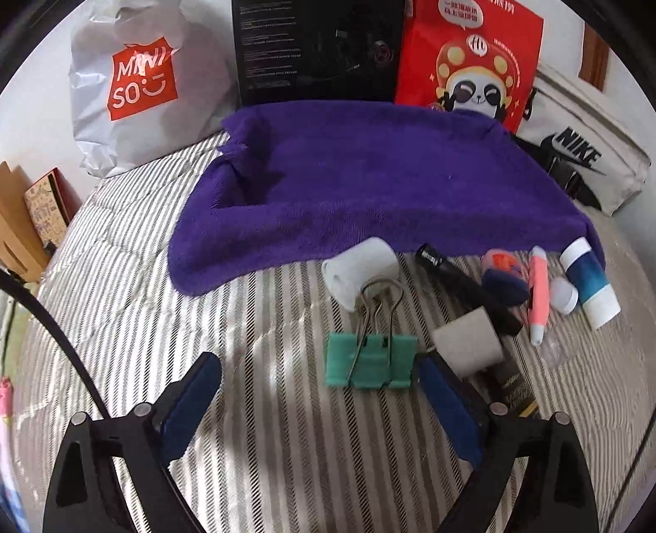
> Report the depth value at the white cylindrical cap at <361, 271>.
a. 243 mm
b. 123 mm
b
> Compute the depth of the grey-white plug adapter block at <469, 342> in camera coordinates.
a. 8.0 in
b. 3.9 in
b
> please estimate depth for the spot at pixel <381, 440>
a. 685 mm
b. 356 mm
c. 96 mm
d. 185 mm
c
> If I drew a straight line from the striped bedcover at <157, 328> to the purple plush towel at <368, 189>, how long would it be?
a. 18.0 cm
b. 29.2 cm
a
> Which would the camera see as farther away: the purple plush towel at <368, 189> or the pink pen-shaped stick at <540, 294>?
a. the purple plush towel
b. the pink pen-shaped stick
a
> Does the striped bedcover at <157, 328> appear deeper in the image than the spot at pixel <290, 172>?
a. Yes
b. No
b
